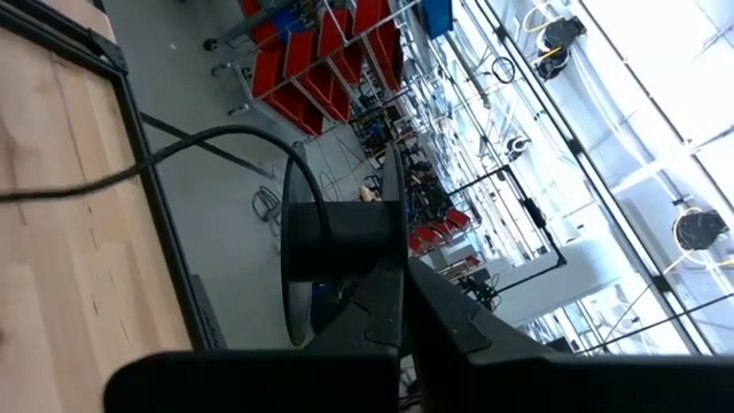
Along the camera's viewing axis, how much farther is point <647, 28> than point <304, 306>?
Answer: Point <647, 28> is 292 centimetres farther back.
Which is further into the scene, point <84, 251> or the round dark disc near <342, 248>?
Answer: Farther: point <84, 251>
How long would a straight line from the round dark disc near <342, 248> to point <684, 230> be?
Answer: Just about 408 centimetres.
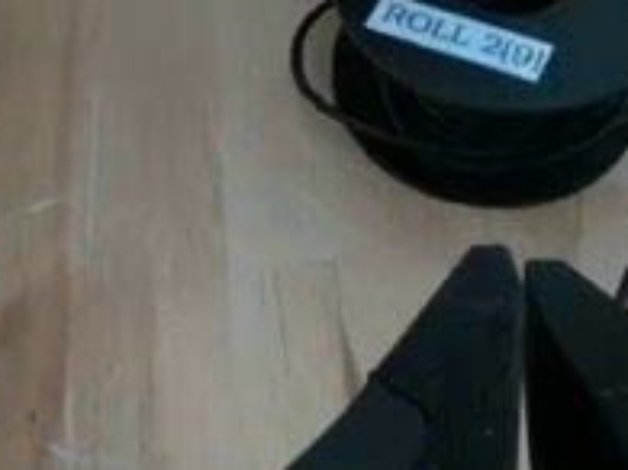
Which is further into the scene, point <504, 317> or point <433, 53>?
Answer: Farther: point <433, 53>
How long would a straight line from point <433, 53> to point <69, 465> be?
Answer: Just about 9 centimetres.
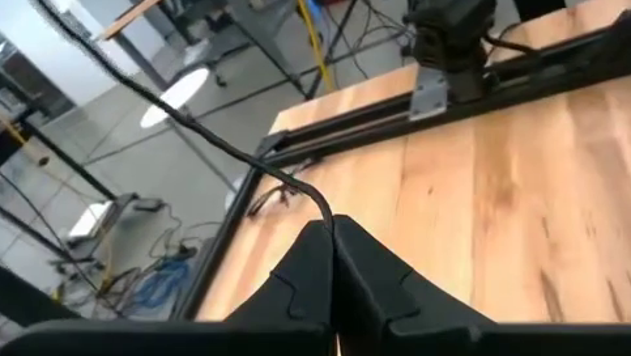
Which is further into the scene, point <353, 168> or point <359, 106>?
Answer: Farther: point <359, 106>
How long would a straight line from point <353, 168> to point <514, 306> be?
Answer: Just about 29 centimetres.
